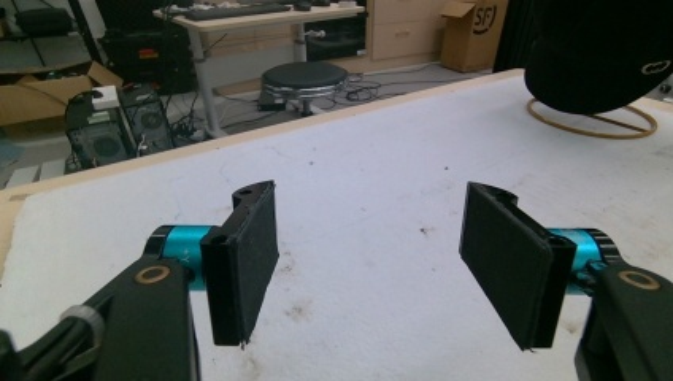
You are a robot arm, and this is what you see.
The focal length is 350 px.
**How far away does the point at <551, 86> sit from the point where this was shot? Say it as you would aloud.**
Forty-six centimetres.

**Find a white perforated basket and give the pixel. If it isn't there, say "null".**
null

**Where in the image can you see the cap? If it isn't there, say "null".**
<602, 54>

